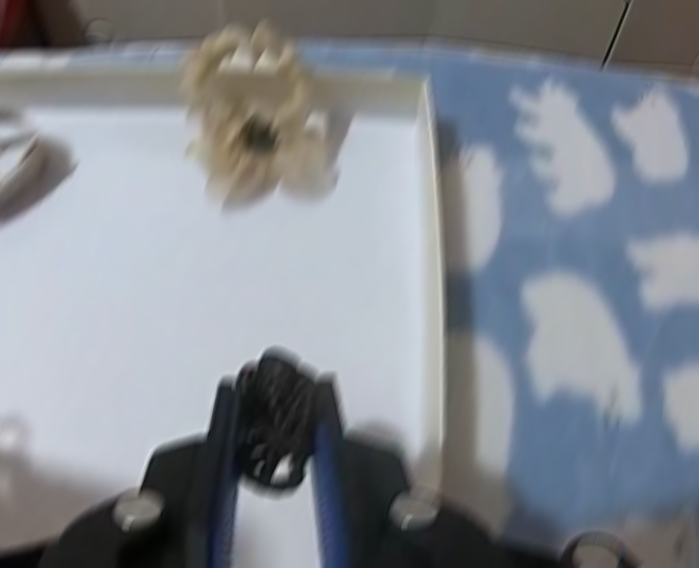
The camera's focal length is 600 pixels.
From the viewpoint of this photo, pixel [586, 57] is 115 cm away.
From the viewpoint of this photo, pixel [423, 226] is 28 cm away.
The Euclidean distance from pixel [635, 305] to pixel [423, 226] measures 11 cm.
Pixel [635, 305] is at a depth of 27 cm.
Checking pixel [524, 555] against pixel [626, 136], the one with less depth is pixel [524, 555].
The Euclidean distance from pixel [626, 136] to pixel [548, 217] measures 9 cm.
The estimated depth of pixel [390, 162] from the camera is 30 cm.
